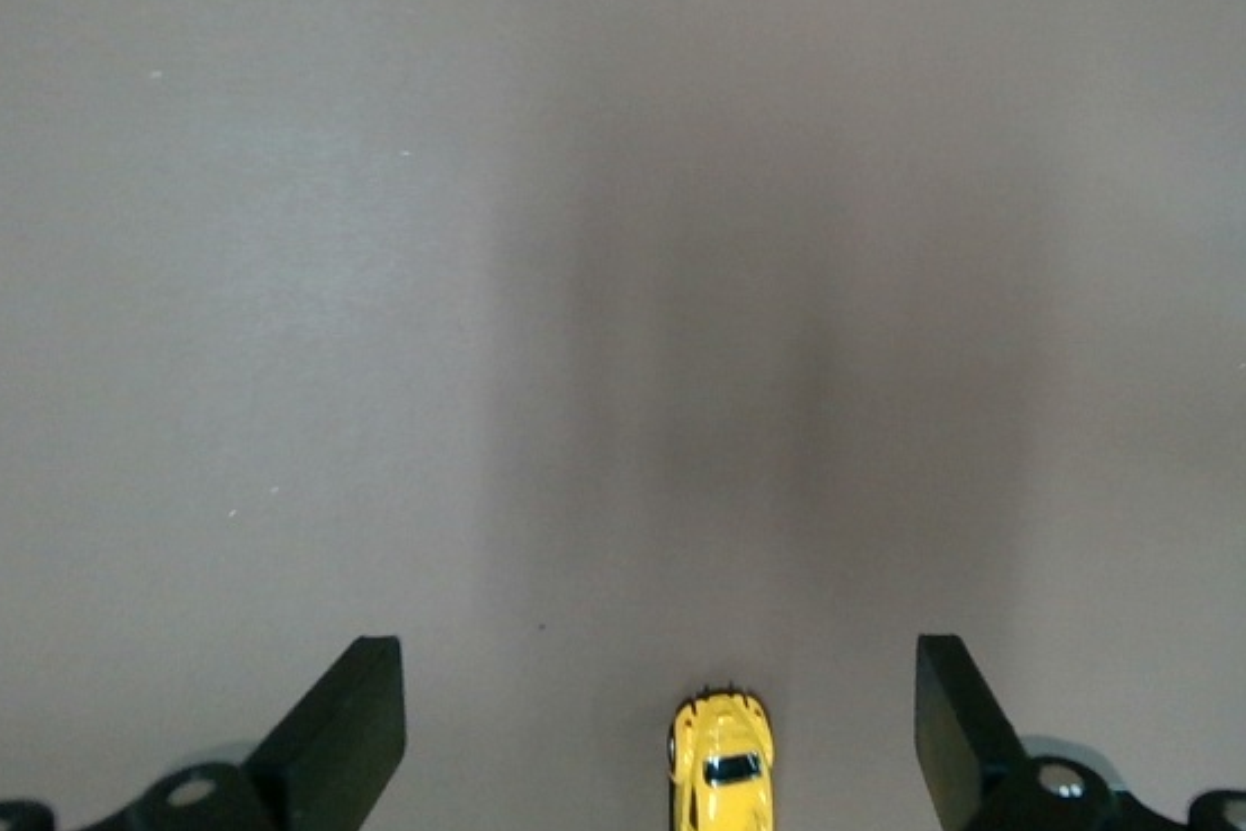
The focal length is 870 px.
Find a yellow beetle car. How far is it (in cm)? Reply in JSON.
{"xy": [721, 740], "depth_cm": 38.7}
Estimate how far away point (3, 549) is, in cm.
32.4
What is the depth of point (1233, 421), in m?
0.476
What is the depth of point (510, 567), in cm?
37.6
